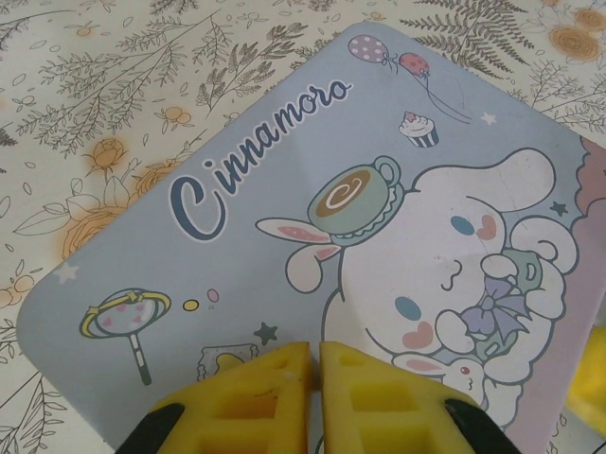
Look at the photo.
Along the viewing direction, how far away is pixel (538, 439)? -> About 3.8 inches.
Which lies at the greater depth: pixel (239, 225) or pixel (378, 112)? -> Pixel (378, 112).
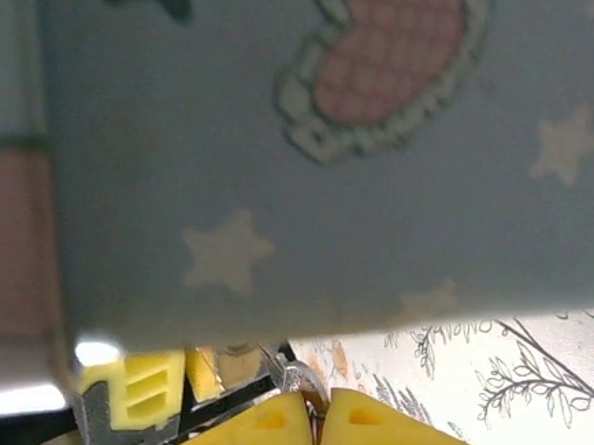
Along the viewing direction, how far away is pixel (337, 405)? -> About 3.3 inches.
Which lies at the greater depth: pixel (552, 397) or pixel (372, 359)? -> Pixel (372, 359).
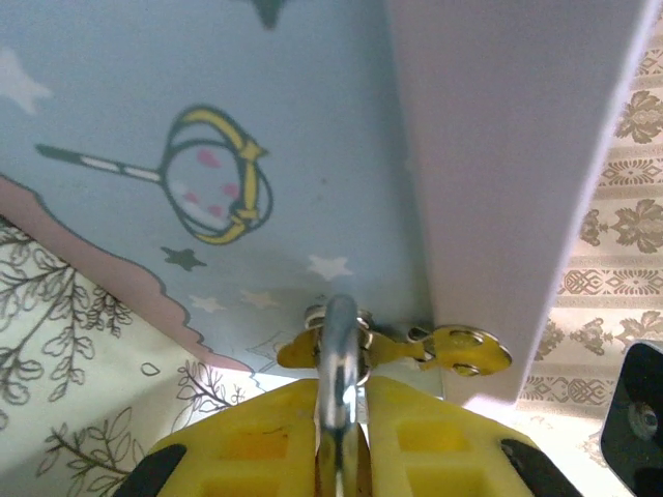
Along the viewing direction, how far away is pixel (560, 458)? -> About 20.3 inches.
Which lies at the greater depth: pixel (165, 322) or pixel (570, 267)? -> Pixel (570, 267).
